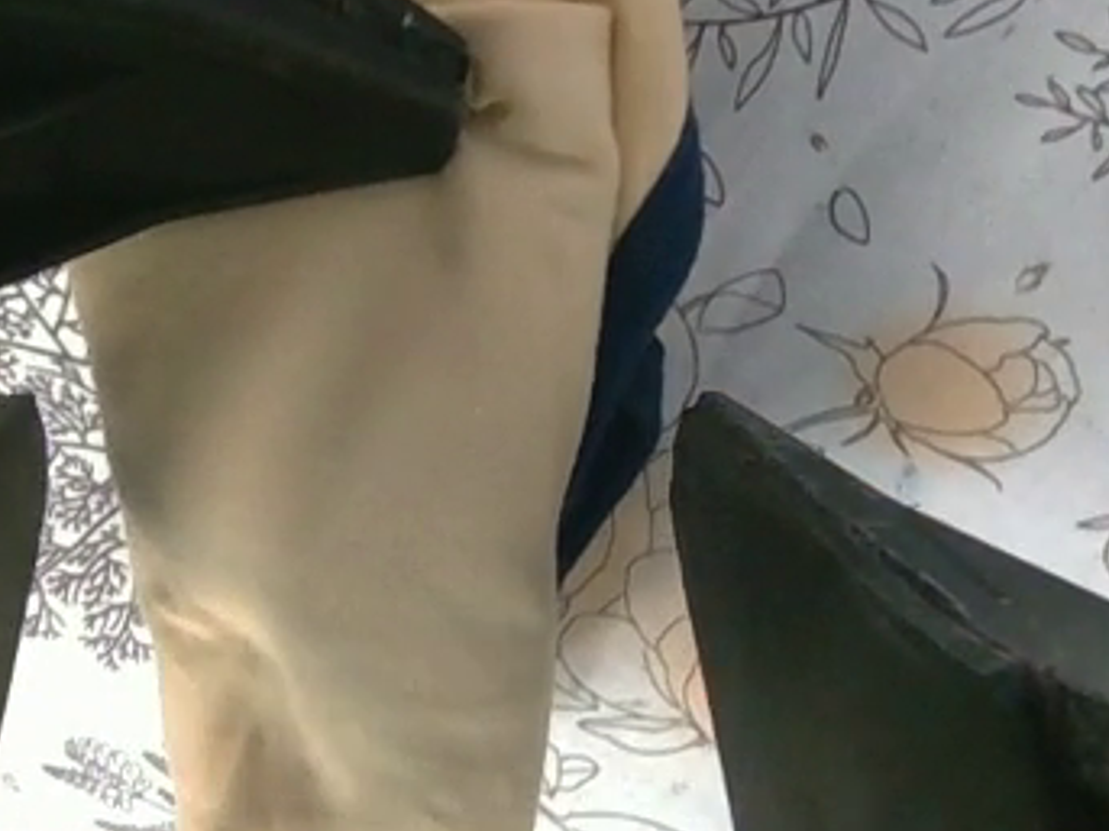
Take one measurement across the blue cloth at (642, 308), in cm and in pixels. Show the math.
Physical size ≈ 4.4 cm
Edge pixels: (594, 538), (679, 139)
Size in the image = √((679 - 594)² + (538 - 139)²) = 408 px
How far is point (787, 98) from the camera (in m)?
0.14
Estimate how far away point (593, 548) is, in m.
0.16
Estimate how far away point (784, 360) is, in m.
0.15
